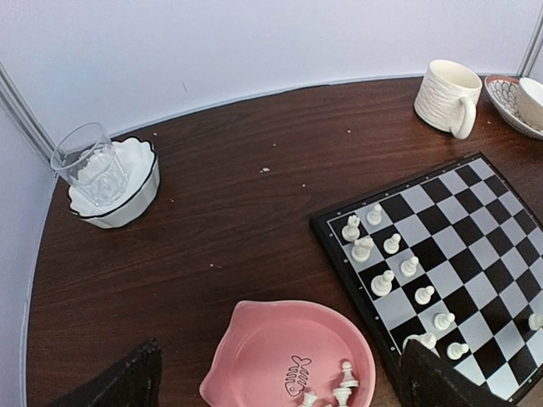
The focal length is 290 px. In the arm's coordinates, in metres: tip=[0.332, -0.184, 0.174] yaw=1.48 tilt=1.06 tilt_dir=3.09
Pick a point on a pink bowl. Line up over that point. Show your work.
Pink bowl: pixel (282, 349)
Going straight down, the gripper lands at: (292, 379)
Gap right in the picture ≈ -0.010 m
Gap up in the picture ≈ 0.027 m
Picture right, in the arm's axes = (cos(yaw), sin(yaw)) = (cos(1.48), sin(1.48)) = (0.091, 0.996)
Picture up, in the arm's axes = (-sin(yaw), cos(yaw)) = (-0.996, 0.091)
Move = gap right × picture right + gap up × picture up = -0.010 × (0.091, 0.996) + 0.027 × (-0.996, 0.091) = (-0.028, -0.008) m
Goal = tip + move = (0.332, -0.184) + (-0.028, -0.008) = (0.304, -0.192) m
Distance to move = √((-0.028)² + (-0.008)²) = 0.029 m
Lined up already (within 0.02 m)? 0.029 ≥ 0.02, so no
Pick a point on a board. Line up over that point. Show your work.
Board: pixel (459, 216)
Going straight down, the gripper lands at: (292, 379)
Gap right in the picture ≈ 0.195 m
Gap up in the picture ≈ 0.154 m
Picture right, in the arm's axes = (cos(yaw), sin(yaw)) = (cos(1.48), sin(1.48)) = (0.091, 0.996)
Picture up, in the arm's axes = (-sin(yaw), cos(yaw)) = (-0.996, 0.091)
Move = gap right × picture right + gap up × picture up = 0.195 × (0.091, 0.996) + 0.154 × (-0.996, 0.091) = (-0.136, 0.208) m
Goal = tip + move = (0.332, -0.184) + (-0.136, 0.208) = (0.196, 0.024) m
Distance to move = √((-0.136)² + 0.208²) = 0.249 m
Lined up already (within 0.02 m)? 0.249 ≥ 0.02, so no
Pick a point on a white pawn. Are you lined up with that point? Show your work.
White pawn: pixel (349, 232)
Going straight down, the gripper lands at: (292, 379)
Gap right in the picture ≈ 0.058 m
Gap up in the picture ≈ 0.136 m
Picture right, in the arm's axes = (cos(yaw), sin(yaw)) = (cos(1.48), sin(1.48)) = (0.091, 0.996)
Picture up, in the arm's axes = (-sin(yaw), cos(yaw)) = (-0.996, 0.091)
Move = gap right × picture right + gap up × picture up = 0.058 × (0.091, 0.996) + 0.136 × (-0.996, 0.091) = (-0.130, 0.070) m
Goal = tip + move = (0.332, -0.184) + (-0.130, 0.070) = (0.202, -0.114) m
Distance to move = √((-0.130)² + 0.070²) = 0.148 m
Lined up (within 0.02 m)? 0.148 ≥ 0.02, so no
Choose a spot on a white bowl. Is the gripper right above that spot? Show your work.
White bowl: pixel (137, 154)
Going straight down, the gripper lands at: (292, 379)
Gap right in the picture ≈ -0.214 m
Gap up in the picture ≈ 0.264 m
Picture right, in the arm's axes = (cos(yaw), sin(yaw)) = (cos(1.48), sin(1.48)) = (0.091, 0.996)
Picture up, in the arm's axes = (-sin(yaw), cos(yaw)) = (-0.996, 0.091)
Move = gap right × picture right + gap up × picture up = -0.214 × (0.091, 0.996) + 0.264 × (-0.996, 0.091) = (-0.282, -0.189) m
Goal = tip + move = (0.332, -0.184) + (-0.282, -0.189) = (0.050, -0.373) m
Distance to move = √((-0.282)² + (-0.189)²) = 0.339 m
Lined up (within 0.02 m)? 0.339 ≥ 0.02, so no
